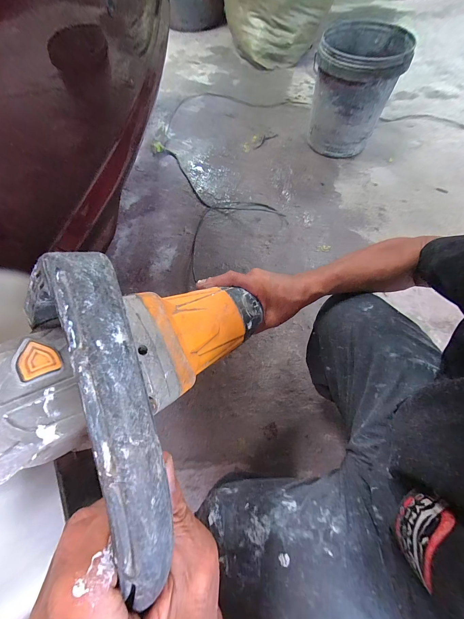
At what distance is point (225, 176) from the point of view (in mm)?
1014

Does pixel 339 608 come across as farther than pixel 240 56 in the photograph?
No

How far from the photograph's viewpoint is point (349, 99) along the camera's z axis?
0.85 meters

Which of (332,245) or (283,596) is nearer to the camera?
(283,596)

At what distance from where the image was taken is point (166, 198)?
970 mm

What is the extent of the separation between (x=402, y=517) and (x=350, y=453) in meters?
0.12

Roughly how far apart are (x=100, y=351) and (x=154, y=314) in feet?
0.29

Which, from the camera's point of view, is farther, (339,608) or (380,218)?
(380,218)

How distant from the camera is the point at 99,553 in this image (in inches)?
3.78

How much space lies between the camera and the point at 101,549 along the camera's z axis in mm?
97

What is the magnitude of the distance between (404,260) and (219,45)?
169.5 centimetres

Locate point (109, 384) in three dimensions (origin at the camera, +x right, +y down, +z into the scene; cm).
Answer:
(-4.4, 2.7, 9.1)

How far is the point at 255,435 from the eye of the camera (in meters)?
0.62

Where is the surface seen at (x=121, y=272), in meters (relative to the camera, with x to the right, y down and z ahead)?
(-0.361, -0.120, 0.822)

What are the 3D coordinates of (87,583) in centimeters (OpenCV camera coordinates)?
(-5.0, 9.6, 8.8)

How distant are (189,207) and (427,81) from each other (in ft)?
4.74

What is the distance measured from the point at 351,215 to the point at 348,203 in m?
0.05

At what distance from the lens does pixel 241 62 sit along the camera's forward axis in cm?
127.1

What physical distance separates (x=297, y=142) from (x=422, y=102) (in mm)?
692

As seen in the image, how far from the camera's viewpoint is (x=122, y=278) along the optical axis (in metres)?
0.81

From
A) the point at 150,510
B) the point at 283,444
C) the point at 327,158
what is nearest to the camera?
the point at 150,510

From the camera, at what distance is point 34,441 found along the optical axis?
0.13 meters

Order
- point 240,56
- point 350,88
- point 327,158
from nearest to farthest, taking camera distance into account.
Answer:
point 350,88
point 327,158
point 240,56
